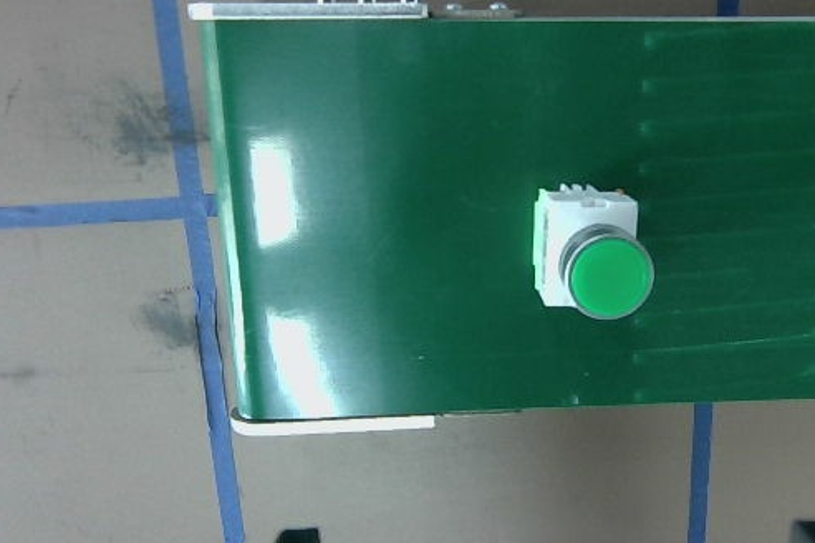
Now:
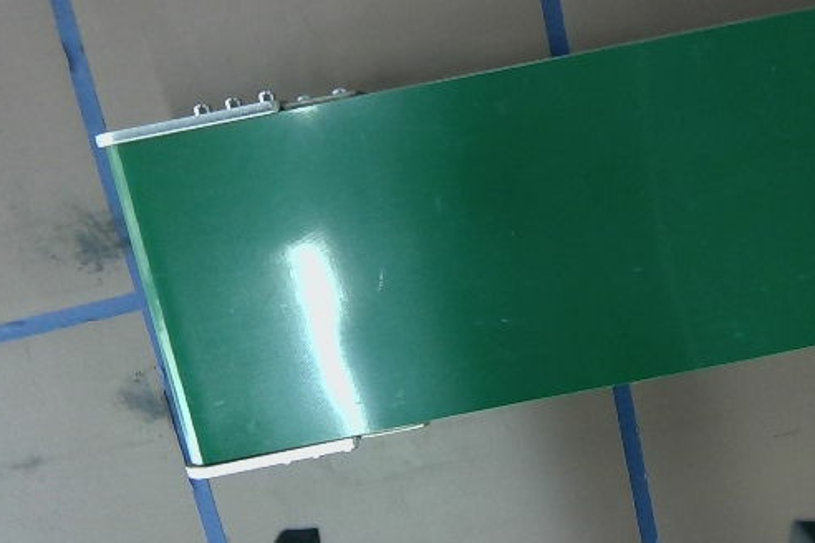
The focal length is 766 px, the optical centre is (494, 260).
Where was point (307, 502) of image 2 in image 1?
[338, 463]
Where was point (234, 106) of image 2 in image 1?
[368, 1]
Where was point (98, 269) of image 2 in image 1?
[139, 162]
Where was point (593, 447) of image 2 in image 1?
[661, 450]
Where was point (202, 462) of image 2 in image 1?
[250, 417]
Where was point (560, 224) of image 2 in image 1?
[721, 212]
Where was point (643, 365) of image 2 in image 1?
[773, 384]
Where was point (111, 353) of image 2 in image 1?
[139, 262]
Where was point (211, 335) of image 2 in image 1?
[290, 271]
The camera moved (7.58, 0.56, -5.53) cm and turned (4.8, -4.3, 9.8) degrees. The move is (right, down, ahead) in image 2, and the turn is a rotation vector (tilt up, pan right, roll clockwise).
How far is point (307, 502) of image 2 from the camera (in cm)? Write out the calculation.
Match in image 1: (338, 463)
Lens distortion: small
With the camera's turn undone = (338, 463) rotated by (-4.8, 4.3, -9.8) degrees = (436, 550)
Parallax in x = 436 - 307 = 129 px
Pixels from centre = 436 - 494 = -58 px
Depth = (focal length * move right - pixels from centre * move ahead) / parallax = (766 * 7.58 - (-58) * (-5.53)) / 129 = (5806.28 - 320.74) / 129 = 5485.54 / 129 = 42.5 cm
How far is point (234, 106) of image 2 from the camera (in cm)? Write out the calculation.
Match in image 1: (368, 1)
Lens distortion: small
With the camera's turn undone = (368, 1) rotated by (-4.8, 4.3, -9.8) degrees = (393, 92)
Parallax in x = 393 - 234 = 159 px
Pixels from centre = 393 - 494 = -101 px
Depth = (focal length * move right - pixels from centre * move ahead) / parallax = (766 * 7.58 - (-101) * (-5.53)) / 159 = (5806.28 - 558.53) / 159 = 5247.75 / 159 = 33.0 cm
